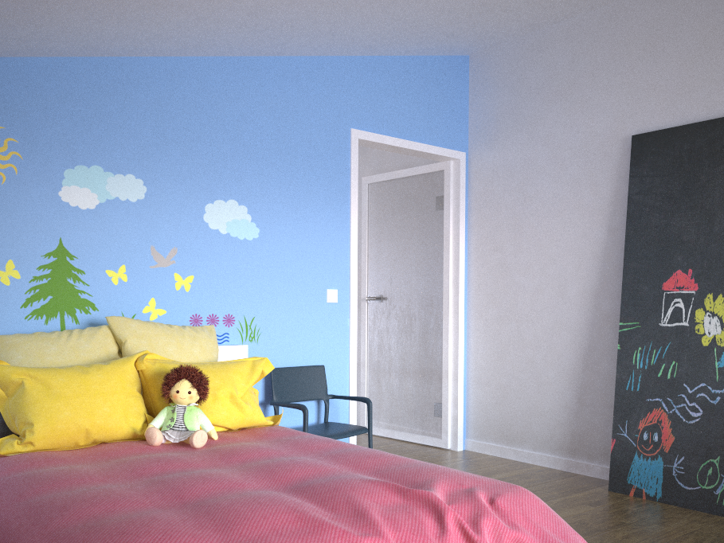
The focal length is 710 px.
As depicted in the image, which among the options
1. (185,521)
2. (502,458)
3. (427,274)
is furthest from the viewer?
(427,274)

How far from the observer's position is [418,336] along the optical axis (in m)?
5.25

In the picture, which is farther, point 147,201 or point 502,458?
point 502,458

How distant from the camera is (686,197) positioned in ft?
12.4

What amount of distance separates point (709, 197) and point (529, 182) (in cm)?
124

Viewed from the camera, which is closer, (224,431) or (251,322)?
(224,431)

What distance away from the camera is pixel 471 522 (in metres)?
1.97

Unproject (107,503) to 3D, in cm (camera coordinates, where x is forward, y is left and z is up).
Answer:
(191, 70, -64)

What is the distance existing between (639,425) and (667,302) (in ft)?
2.23

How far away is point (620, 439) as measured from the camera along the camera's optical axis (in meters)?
3.85

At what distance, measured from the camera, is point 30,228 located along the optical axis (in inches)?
128

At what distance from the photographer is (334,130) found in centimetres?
437

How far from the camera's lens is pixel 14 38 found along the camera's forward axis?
2995mm

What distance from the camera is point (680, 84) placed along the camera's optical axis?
3.92 m

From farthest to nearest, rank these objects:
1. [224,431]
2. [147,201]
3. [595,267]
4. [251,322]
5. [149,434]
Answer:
[595,267], [251,322], [147,201], [224,431], [149,434]

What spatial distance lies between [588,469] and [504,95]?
8.28 feet

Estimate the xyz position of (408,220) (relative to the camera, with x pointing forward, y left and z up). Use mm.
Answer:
(5381, -350, 380)

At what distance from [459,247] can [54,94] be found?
2.77 metres

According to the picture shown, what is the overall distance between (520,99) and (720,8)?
4.30 feet

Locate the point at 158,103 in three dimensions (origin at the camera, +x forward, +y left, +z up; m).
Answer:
(3.67, 1.04, 0.85)

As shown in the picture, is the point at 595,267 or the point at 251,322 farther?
the point at 595,267

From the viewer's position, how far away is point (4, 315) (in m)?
3.16

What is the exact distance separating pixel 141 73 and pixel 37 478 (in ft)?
7.14
